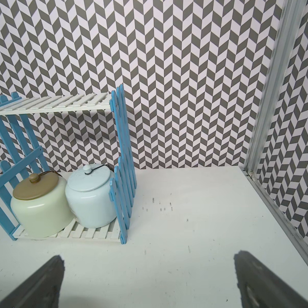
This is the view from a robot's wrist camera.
Check the distance from my fingertips to the cream tea canister near [39, 208].
A: 17.0 centimetres
B: 36.7 centimetres
C: 7.9 centimetres
B

